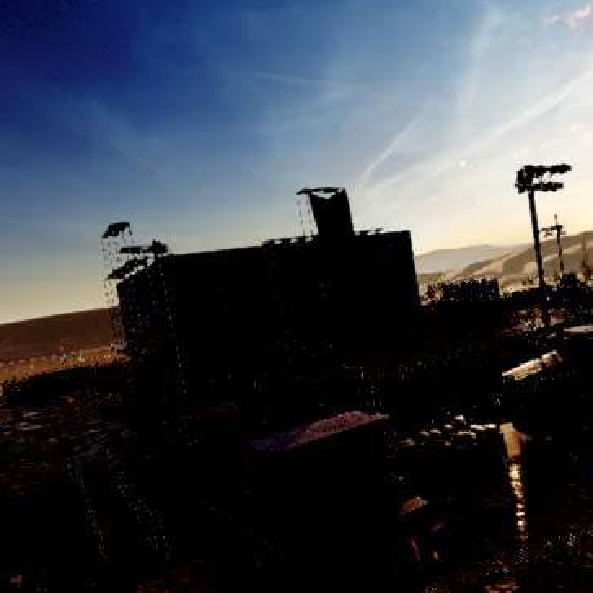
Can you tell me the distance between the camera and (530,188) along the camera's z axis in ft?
73.2

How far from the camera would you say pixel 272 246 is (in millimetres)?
45582

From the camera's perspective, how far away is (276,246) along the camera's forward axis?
150ft

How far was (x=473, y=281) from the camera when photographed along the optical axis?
58.5 m

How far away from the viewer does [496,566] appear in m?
11.9

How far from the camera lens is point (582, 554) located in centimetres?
1175

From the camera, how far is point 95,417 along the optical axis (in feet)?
142

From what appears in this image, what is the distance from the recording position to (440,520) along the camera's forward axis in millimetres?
14148

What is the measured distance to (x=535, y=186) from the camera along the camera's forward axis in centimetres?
2218
